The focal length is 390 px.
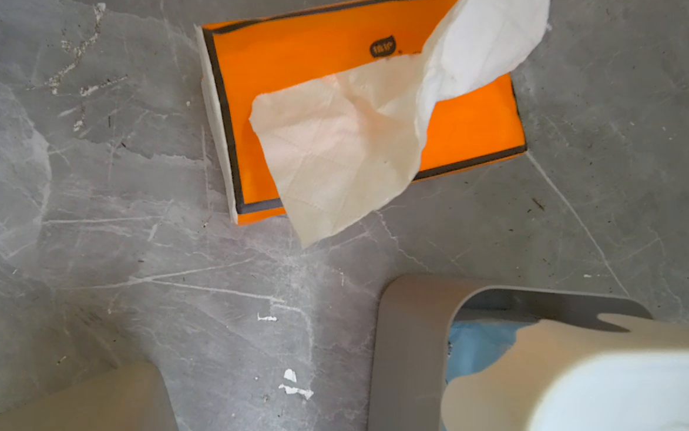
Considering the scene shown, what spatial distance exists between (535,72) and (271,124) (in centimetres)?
24.1

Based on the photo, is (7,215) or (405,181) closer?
(405,181)

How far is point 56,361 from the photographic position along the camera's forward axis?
0.206 meters

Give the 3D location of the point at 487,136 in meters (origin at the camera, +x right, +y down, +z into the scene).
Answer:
(0.067, -0.036, 0.214)

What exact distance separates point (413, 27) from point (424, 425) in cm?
17.9

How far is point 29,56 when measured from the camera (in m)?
0.212

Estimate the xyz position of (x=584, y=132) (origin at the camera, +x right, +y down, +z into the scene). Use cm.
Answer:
(17.1, -5.6, 33.6)

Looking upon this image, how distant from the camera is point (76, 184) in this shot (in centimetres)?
21.6

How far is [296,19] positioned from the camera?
7.25 inches

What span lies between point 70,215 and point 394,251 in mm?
212

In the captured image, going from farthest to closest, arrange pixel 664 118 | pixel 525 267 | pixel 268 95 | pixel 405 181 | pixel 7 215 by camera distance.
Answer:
pixel 664 118
pixel 525 267
pixel 7 215
pixel 268 95
pixel 405 181

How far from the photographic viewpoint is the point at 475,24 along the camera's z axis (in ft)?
0.490

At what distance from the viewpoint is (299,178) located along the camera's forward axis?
0.151 metres

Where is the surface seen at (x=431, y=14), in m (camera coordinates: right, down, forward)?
(0.037, -0.087, 0.201)

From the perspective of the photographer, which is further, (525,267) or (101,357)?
(525,267)

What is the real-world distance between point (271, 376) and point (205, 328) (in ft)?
0.174

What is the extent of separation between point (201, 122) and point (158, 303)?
112 millimetres

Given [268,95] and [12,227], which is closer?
[268,95]

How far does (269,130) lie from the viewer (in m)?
0.156

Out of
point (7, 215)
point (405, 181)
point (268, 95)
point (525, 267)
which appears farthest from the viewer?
point (525, 267)

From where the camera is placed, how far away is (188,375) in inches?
9.12

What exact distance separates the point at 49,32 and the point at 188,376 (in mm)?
218

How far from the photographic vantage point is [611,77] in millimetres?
346
